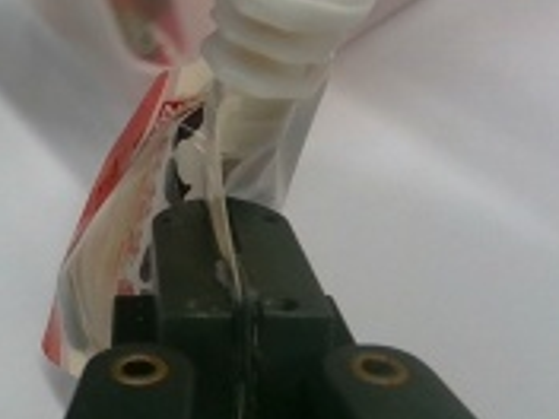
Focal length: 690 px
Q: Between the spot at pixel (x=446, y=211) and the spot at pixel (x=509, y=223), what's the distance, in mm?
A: 20
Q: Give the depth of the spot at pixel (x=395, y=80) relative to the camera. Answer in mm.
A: 279
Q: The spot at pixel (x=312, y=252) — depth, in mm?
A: 241
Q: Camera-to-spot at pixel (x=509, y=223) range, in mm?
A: 247
